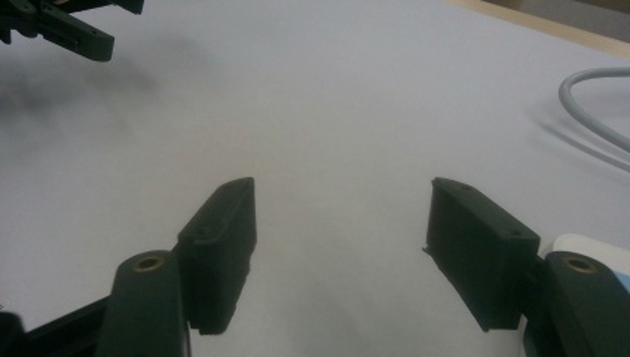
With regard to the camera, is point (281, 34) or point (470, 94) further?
point (281, 34)

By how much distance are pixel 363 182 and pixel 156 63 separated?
0.253 meters

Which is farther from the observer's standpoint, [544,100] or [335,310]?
[544,100]

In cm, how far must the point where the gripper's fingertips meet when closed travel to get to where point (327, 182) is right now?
9.8

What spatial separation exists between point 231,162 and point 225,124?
0.146 ft

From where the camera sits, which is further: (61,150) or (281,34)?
(281,34)

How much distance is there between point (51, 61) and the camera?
1.075 ft

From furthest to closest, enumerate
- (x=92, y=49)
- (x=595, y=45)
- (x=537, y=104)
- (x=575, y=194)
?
(x=595, y=45) → (x=537, y=104) → (x=92, y=49) → (x=575, y=194)

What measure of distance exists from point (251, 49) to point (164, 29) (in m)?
0.123

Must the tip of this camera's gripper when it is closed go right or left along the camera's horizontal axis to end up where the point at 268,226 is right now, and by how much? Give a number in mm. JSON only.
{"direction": "left", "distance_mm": 36}

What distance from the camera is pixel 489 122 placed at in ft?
0.811

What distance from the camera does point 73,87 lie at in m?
0.296

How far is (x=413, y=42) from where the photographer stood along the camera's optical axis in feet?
1.110

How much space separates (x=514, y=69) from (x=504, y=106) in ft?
0.217

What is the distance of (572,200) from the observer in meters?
0.196

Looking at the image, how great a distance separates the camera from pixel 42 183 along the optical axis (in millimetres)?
216

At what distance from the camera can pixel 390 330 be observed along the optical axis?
148mm

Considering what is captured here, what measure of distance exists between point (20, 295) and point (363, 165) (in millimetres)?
203

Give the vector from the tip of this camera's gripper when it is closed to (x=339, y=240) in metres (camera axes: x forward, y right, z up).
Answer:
(0.069, 0.005, -0.028)

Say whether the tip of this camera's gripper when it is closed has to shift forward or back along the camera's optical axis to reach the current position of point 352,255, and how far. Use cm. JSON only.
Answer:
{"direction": "forward", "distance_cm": 6.3}

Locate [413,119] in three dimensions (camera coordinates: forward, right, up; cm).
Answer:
(25.1, 7.7, 4.5)

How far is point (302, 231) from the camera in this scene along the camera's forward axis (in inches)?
7.32

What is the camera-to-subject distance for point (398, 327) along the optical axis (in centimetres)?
14.9

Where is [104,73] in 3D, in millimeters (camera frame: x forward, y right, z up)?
(311, -203, 101)

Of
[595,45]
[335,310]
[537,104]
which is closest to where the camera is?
[335,310]

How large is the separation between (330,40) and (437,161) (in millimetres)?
196

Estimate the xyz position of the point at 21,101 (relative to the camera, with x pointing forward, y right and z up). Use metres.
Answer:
(0.281, -0.256, 0.067)
